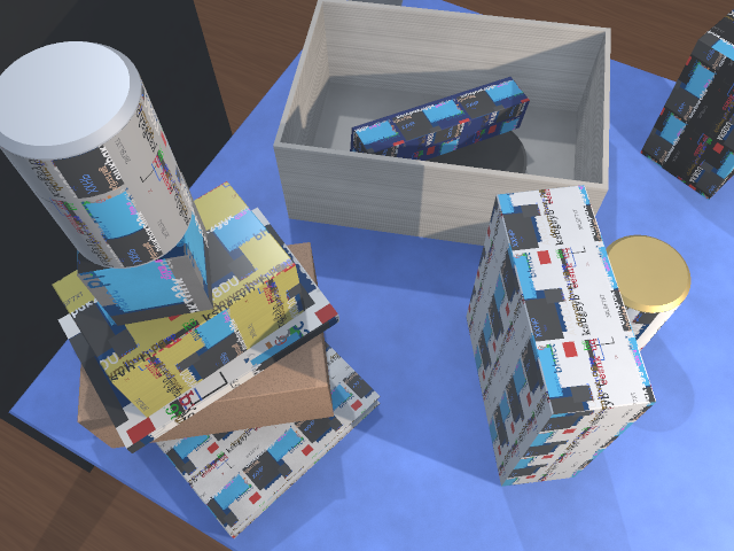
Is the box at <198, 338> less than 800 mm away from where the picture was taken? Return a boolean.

true

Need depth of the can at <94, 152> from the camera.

318 mm

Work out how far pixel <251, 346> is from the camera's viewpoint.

542 mm

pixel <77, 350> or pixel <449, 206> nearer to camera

pixel <77, 350>

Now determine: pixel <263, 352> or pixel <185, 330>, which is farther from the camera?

pixel <263, 352>

